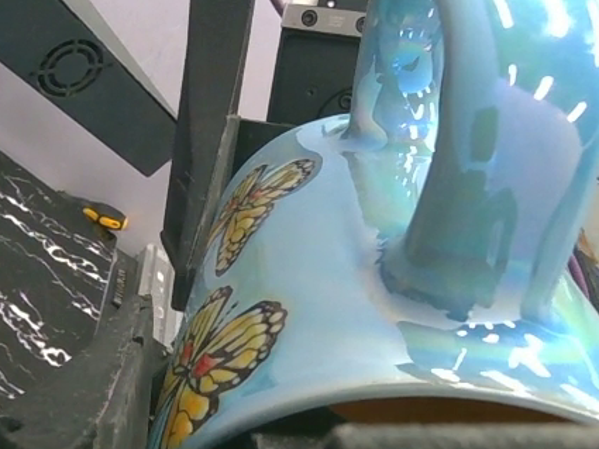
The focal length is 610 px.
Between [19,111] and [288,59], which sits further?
[19,111]

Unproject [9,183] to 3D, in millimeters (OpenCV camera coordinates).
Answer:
(-356, -51, 702)

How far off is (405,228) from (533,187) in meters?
0.019

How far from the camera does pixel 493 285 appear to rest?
3.04 inches

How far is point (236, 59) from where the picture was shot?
20.7 cm

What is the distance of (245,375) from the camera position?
0.077m

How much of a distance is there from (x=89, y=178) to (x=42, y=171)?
0.063 m

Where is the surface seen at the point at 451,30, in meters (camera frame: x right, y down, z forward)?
(0.017, -0.023, 0.076)

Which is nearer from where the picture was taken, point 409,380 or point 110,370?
point 409,380

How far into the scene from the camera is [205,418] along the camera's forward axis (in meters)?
0.074

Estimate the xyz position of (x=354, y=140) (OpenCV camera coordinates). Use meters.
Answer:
(0.009, -0.015, 0.116)

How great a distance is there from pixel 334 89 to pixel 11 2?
15.0 centimetres

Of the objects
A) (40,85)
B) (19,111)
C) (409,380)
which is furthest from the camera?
(19,111)

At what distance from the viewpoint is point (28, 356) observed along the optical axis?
1.774 feet

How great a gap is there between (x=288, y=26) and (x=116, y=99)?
0.502 feet

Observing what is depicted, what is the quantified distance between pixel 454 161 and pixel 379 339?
0.88 inches

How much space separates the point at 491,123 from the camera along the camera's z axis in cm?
7.3

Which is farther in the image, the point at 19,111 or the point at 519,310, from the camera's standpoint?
the point at 19,111

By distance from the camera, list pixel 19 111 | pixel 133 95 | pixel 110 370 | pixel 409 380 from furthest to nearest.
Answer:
pixel 19 111 → pixel 133 95 → pixel 110 370 → pixel 409 380

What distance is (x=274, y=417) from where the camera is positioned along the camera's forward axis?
0.074 meters

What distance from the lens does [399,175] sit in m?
0.102

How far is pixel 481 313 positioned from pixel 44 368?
1.817 feet

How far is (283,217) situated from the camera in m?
0.103
